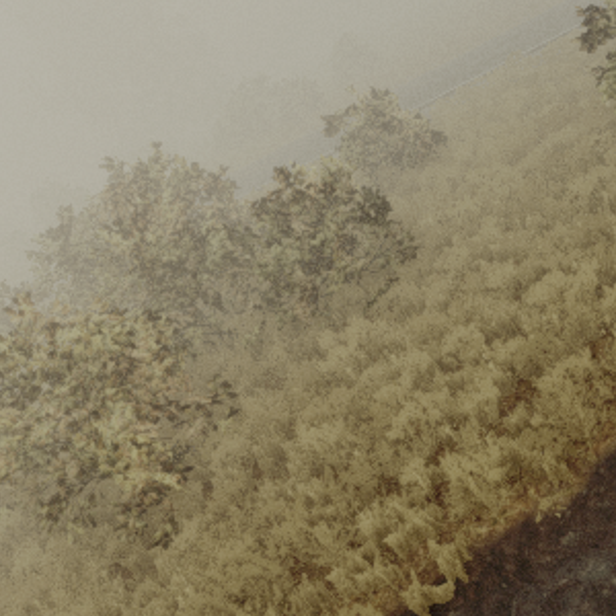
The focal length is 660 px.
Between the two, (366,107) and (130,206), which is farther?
(366,107)

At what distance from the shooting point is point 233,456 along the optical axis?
8.52 m

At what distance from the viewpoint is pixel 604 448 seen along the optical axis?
589 cm

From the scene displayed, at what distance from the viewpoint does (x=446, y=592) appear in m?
5.42

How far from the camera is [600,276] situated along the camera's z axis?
7.91 m

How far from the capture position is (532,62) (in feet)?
66.0

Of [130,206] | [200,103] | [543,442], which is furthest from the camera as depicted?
[200,103]

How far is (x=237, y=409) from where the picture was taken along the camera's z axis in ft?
30.6

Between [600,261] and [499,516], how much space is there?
12.0 ft

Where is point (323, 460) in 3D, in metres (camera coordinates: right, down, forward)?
(0.21, 1.77, 7.85)

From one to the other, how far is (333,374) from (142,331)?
105 inches

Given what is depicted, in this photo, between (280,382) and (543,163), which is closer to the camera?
(280,382)

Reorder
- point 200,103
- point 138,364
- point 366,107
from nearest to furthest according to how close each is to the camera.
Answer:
point 138,364
point 366,107
point 200,103

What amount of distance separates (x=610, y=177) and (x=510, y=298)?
10.1ft

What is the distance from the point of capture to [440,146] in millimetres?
15102

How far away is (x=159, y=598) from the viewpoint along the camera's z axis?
7.05m

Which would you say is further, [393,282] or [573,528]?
[393,282]

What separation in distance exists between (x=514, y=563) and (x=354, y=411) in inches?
121

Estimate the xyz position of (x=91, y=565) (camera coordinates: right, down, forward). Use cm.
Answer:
(-246, 295, 807)

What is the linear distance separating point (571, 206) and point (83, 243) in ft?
34.0

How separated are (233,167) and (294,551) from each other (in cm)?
2902

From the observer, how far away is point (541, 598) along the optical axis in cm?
506

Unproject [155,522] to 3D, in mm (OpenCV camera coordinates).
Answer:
(-1810, 2566, 8340)
